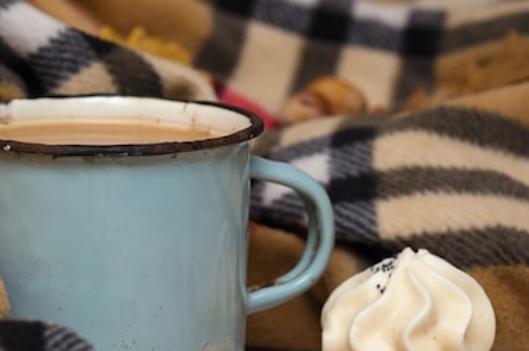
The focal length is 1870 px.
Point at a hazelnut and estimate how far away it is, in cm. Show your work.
Pixel: (324, 100)
Edges: (282, 109), (362, 94)
Size in the image = √((362 - 282)² + (109 - 94)²) = 81 px
Actual size ≈ 2.7 cm
Distance from the camera = focal length × actual size / size in the image = 1870 × 2.7 / 81 = 62.3 cm
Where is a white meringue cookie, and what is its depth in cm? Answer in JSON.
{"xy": [412, 332], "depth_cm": 48.4}
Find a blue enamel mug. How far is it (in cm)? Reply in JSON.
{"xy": [129, 226], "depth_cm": 46.6}
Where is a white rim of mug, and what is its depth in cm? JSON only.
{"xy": [102, 149], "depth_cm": 45.7}
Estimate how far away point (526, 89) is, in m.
0.56
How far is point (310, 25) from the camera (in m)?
0.64
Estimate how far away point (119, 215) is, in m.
0.47
